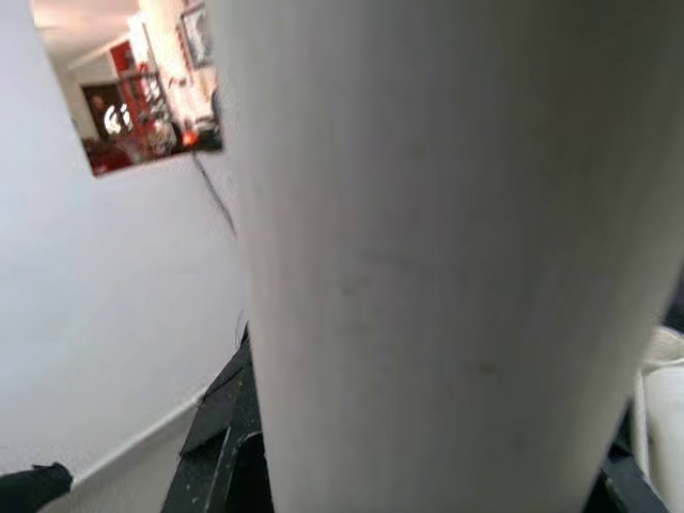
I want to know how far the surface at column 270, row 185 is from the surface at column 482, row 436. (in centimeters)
I get 4 cm.

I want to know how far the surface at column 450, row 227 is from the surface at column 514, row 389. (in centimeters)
I get 2 cm.

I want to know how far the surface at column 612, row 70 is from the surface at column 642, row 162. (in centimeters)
I get 1 cm.

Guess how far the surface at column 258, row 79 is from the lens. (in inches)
2 in, roughly.

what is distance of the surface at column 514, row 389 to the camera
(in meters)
Maybe 0.05 m.

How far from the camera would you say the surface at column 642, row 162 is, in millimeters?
Maybe 46 mm.

